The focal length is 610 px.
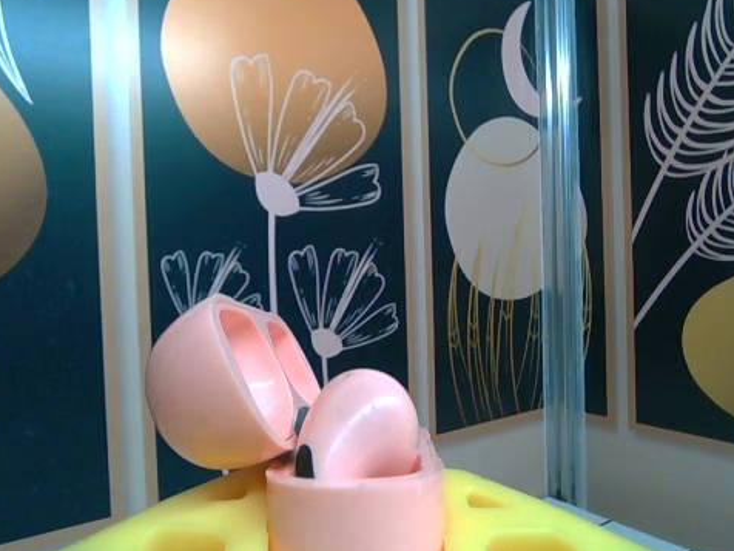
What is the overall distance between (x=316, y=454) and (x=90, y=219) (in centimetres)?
52.8

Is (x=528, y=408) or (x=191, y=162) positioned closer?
(x=191, y=162)

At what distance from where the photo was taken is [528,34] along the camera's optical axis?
2.865ft

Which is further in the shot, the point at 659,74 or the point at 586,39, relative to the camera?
the point at 586,39

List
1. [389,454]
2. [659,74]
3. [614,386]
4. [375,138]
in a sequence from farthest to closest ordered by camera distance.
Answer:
[614,386] → [659,74] → [375,138] → [389,454]

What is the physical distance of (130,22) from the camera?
1.817 feet

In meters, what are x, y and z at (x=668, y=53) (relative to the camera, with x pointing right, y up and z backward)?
(0.376, 0.277, -0.764)

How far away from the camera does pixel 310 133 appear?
66.6cm

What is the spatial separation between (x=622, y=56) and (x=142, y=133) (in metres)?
0.623

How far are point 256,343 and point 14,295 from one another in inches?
19.41

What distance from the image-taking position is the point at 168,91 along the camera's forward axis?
0.575 m

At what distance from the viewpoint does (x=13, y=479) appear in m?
0.499

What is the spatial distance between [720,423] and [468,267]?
35.4 centimetres

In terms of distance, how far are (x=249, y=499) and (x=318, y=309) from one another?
23.50 inches

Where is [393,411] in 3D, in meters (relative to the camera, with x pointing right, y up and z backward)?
(0.003, -0.017, -0.075)

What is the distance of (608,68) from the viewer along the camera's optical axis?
32.69 inches

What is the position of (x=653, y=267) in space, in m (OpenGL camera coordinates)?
(0.370, 0.010, -0.796)

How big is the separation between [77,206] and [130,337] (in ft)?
0.414

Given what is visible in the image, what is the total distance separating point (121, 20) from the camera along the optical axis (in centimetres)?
54.9

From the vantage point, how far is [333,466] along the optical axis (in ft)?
0.229

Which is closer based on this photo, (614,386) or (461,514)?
(461,514)

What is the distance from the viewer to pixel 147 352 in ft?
1.850

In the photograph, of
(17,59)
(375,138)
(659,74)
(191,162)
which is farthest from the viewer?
(659,74)
